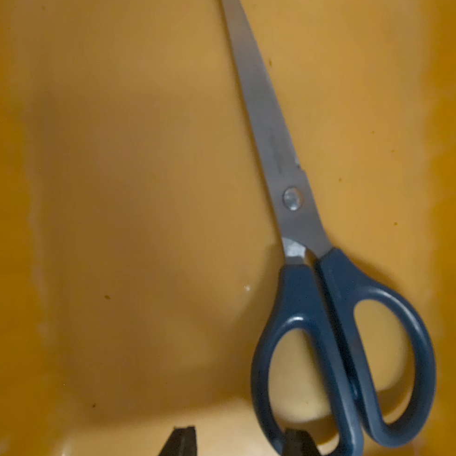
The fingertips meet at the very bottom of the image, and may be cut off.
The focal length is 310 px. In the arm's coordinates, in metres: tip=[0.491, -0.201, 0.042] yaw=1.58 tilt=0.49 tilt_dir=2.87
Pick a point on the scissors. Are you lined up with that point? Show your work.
Scissors: at (323, 289)
Spot straight below the gripper: (230, 412)
Error right in the picture ≈ 0.033 m
Error up in the picture ≈ 0.043 m
Picture right, in the arm's axes = (cos(yaw), sin(yaw)) = (cos(1.58), sin(1.58)) = (-0.009, 1.000)
Picture up, in the arm's axes = (-sin(yaw), cos(yaw)) = (-1.000, -0.009)
Move = error right · picture right + error up · picture up = 0.033 · (-0.009, 1.000) + 0.043 · (-1.000, -0.009) = (-0.043, 0.033) m
Target = tip + move = (0.491, -0.201) + (-0.043, 0.033) = (0.448, -0.168) m
Distance to move = √((-0.043)² + 0.033²) = 0.054 m
Lined up (within 0.02 m)? 0.054 ≥ 0.02, so no
